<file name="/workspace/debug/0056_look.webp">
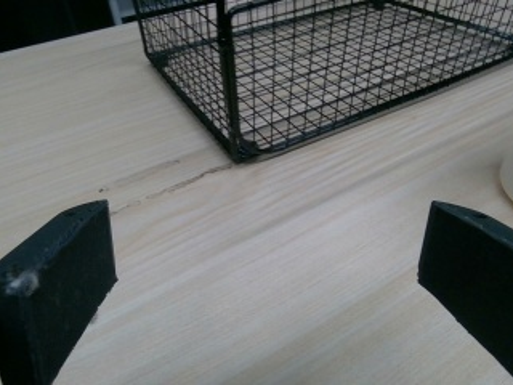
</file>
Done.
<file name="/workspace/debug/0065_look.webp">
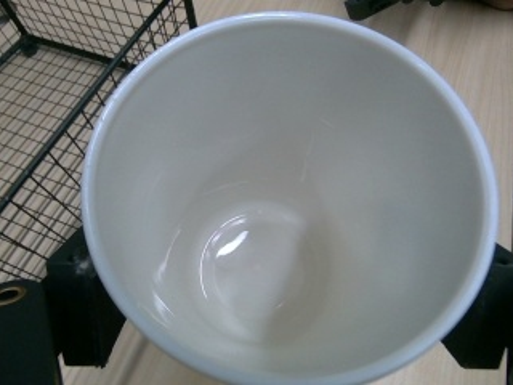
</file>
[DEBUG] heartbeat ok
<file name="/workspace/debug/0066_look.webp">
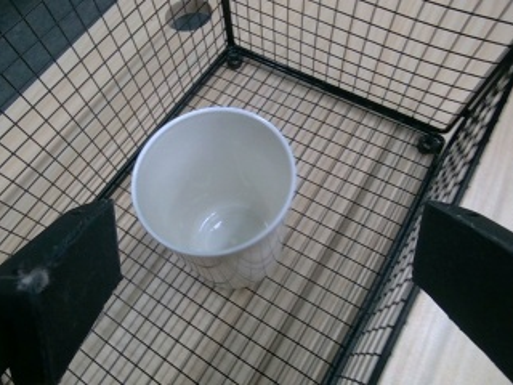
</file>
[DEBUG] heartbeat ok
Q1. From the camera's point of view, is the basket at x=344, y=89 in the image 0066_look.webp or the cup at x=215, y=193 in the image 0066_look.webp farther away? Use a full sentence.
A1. As for the cup at x=215, y=193 in the image 0066_look.webp and the basket at x=344, y=89 in the image 0066_look.webp, the farther away is the basket.

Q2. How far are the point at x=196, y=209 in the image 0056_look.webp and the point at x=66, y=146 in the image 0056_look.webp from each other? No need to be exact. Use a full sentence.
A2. The distance from the point at x=196, y=209 in the image 0056_look.webp to the point at x=66, y=146 in the image 0056_look.webp is 5 inches.

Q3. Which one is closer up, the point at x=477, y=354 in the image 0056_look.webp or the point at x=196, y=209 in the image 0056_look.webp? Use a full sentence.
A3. Weighing the point at x=477, y=354 in the image 0056_look.webp against the point at x=196, y=209 in the image 0056_look.webp for camera distance, the nearer is the point at x=477, y=354 in the image 0056_look.webp.

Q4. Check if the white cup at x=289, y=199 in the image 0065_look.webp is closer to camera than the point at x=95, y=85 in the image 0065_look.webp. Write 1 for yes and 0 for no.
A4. 1

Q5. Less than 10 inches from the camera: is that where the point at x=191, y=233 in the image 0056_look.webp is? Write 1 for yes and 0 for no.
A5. 1

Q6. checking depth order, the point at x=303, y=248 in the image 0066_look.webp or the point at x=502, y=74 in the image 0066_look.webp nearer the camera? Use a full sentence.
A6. Between the point at x=303, y=248 in the image 0066_look.webp and the point at x=502, y=74 in the image 0066_look.webp, the one that comes first in depth is the point at x=502, y=74 in the image 0066_look.webp.

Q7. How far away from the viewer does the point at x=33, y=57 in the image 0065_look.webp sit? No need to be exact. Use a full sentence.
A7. The camera depth at the point at x=33, y=57 in the image 0065_look.webp is 13 inches.

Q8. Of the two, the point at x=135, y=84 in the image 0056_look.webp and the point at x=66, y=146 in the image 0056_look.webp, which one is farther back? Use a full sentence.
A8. Of the point at x=135, y=84 in the image 0056_look.webp and the point at x=66, y=146 in the image 0056_look.webp, the one with the larger depth is the point at x=135, y=84 in the image 0056_look.webp.

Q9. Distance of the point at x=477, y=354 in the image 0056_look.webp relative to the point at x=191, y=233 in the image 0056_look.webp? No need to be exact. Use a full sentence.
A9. The point at x=191, y=233 in the image 0056_look.webp and the point at x=477, y=354 in the image 0056_look.webp sit about 5 inches from each other.

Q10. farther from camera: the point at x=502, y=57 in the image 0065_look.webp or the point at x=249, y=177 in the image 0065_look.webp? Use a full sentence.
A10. Out of the point at x=502, y=57 in the image 0065_look.webp and the point at x=249, y=177 in the image 0065_look.webp, the one further from the camera is the point at x=502, y=57 in the image 0065_look.webp.

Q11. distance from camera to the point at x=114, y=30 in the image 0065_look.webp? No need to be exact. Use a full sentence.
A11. The camera sees the point at x=114, y=30 in the image 0065_look.webp at a depth of 14 inches.

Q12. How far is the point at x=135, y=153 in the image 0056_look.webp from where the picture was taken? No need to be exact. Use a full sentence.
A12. In camera coordinates, the point at x=135, y=153 in the image 0056_look.webp has a depth of 10 inches.

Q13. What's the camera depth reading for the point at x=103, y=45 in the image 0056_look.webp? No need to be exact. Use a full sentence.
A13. The estimated depth of the point at x=103, y=45 in the image 0056_look.webp from the camera is 15 inches.

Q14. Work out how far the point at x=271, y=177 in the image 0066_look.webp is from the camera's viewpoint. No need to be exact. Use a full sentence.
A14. The distance from the camera to the point at x=271, y=177 in the image 0066_look.webp is 8 inches.

